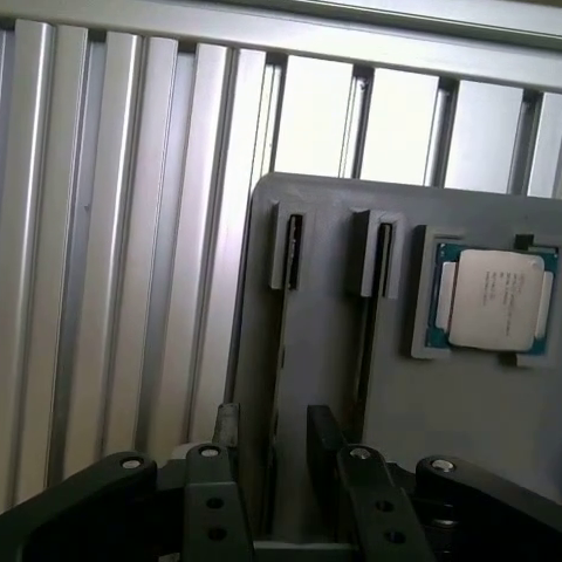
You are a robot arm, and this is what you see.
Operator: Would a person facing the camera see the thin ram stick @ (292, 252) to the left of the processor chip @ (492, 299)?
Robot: No
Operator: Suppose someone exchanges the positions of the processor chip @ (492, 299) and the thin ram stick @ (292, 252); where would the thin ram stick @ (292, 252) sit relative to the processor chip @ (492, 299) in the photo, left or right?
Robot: Right
